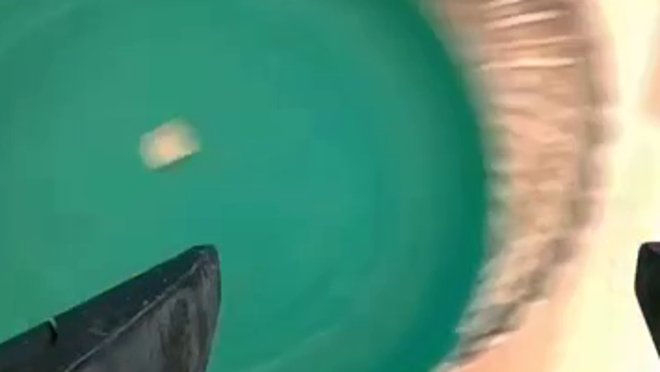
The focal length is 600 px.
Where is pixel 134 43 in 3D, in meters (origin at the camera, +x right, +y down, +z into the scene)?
(-0.087, -0.064, 0.275)

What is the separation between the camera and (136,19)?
278 millimetres

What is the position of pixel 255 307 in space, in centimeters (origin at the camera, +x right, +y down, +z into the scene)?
(-3.0, 5.0, 25.3)

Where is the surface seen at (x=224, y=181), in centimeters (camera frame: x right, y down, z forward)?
(-4.6, -0.2, 26.9)

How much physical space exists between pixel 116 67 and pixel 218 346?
0.420 feet

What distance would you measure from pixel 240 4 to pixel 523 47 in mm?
170

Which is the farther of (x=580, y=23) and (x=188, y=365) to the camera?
(x=580, y=23)

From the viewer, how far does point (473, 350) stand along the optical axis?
281 mm

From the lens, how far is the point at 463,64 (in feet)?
0.939

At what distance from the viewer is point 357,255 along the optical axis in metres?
0.272

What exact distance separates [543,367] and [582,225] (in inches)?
3.26

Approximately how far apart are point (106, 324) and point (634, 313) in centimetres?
31.1

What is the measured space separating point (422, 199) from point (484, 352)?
79 mm

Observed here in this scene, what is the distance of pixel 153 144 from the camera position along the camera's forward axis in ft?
0.868

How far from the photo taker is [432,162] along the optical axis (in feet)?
0.947

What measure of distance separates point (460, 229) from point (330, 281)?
6.3 centimetres

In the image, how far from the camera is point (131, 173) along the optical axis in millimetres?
258

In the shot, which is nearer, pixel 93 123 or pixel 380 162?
pixel 93 123

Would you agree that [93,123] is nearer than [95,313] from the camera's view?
No

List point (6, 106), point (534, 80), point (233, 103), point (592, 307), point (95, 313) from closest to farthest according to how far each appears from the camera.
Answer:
point (95, 313)
point (6, 106)
point (233, 103)
point (592, 307)
point (534, 80)

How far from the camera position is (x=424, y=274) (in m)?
0.265

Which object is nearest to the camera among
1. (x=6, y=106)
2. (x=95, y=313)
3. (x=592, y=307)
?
(x=95, y=313)

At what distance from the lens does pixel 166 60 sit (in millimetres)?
277
